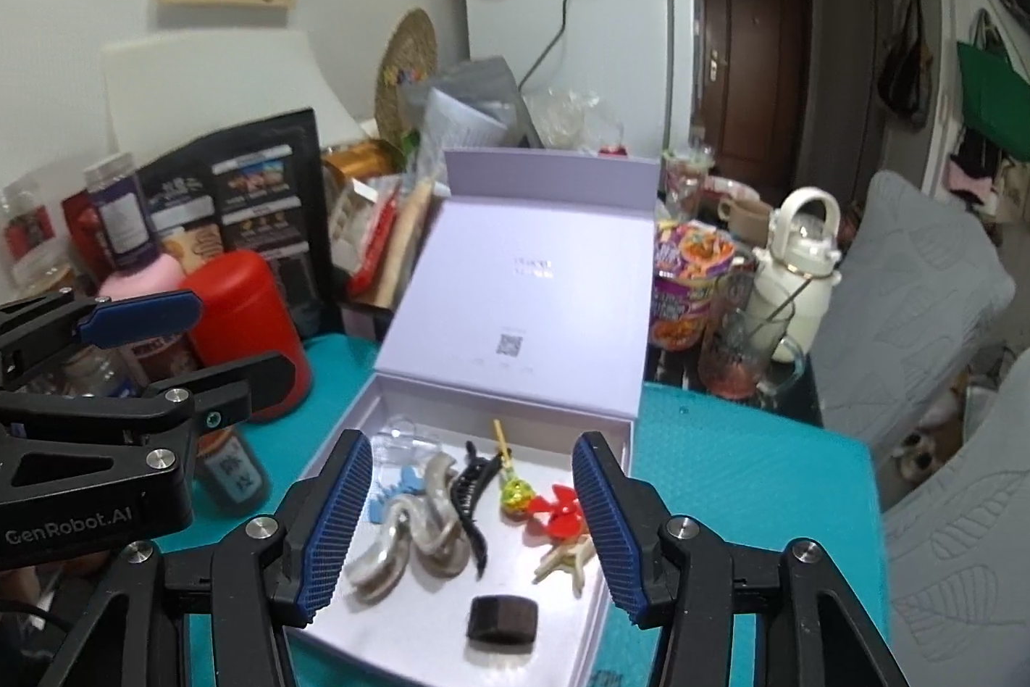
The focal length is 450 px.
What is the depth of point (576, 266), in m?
0.397
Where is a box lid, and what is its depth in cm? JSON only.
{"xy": [527, 296], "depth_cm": 38.9}
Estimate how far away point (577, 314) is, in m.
0.369
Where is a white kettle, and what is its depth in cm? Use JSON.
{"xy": [801, 250], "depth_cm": 36.3}
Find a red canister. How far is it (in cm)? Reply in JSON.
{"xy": [246, 319], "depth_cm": 35.8}
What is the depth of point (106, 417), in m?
0.080
